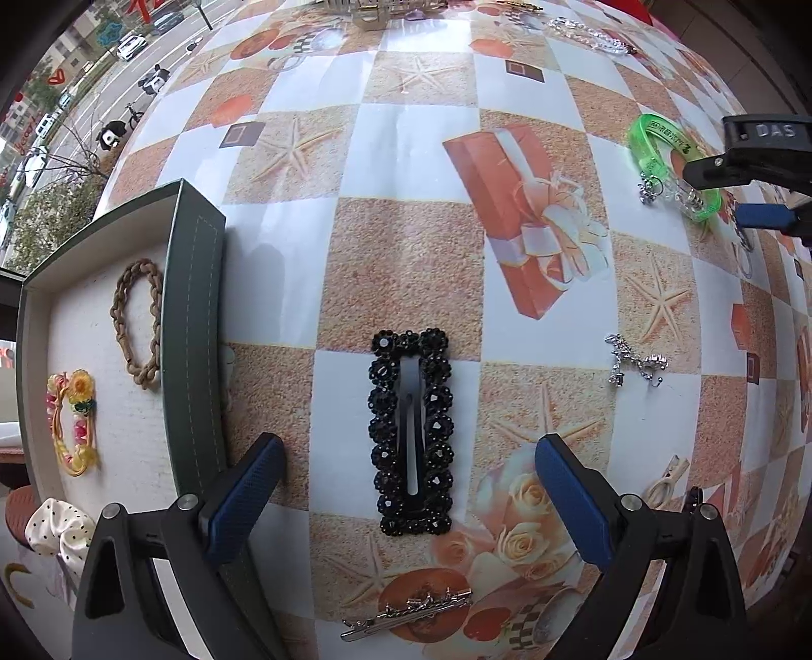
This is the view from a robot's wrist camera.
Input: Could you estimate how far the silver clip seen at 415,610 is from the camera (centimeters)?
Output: 10.1 centimeters
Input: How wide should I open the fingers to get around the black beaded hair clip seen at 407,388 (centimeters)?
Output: 3.0 centimeters
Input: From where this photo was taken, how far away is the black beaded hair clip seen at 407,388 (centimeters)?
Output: 11.1 centimeters
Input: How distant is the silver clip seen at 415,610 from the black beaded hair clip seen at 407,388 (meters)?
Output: 0.101 meters
